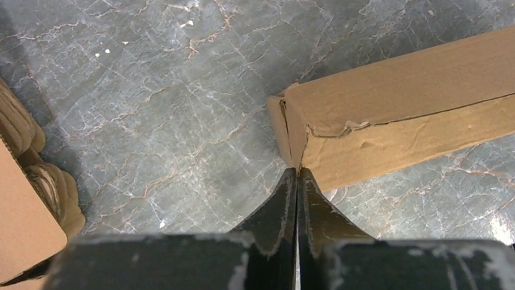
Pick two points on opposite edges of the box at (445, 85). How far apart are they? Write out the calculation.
True span: about 5.5 cm
Endpoints: (435, 47), (462, 147)
Span in pixels = sqrt((462 - 435)^2 + (147 - 47)^2) = 104 px
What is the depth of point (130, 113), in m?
0.231
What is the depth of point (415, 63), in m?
0.154
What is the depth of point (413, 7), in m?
0.253
